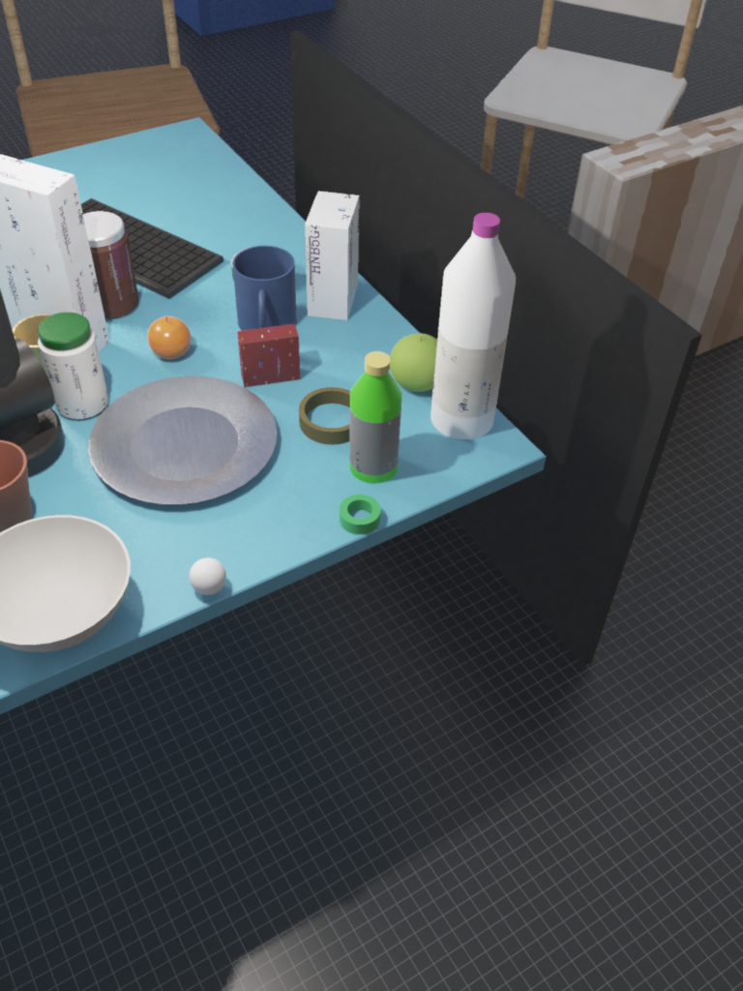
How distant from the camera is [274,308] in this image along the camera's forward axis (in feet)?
4.730

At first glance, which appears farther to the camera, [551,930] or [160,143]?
[160,143]

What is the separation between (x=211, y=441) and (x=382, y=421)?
258mm

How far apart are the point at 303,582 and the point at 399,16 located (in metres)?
2.931

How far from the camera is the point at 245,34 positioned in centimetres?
384.6

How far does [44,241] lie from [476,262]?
0.572 meters

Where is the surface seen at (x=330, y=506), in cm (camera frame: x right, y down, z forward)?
(-5.2, 1.4, 124.9)

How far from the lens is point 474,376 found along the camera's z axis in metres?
1.260

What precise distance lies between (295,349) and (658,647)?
98.9cm

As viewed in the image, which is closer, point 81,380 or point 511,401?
point 81,380

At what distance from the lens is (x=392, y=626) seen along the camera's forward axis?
1930 millimetres

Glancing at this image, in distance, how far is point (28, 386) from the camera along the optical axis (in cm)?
120.6

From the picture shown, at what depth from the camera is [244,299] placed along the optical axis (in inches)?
56.63

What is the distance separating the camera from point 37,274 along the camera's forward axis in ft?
4.409

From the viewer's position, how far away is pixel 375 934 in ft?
5.018

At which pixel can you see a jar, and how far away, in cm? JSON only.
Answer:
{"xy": [112, 263], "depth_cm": 143.3}

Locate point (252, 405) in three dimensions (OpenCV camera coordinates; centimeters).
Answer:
(-16.5, -12.5, 135.7)

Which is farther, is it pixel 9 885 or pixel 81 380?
pixel 9 885
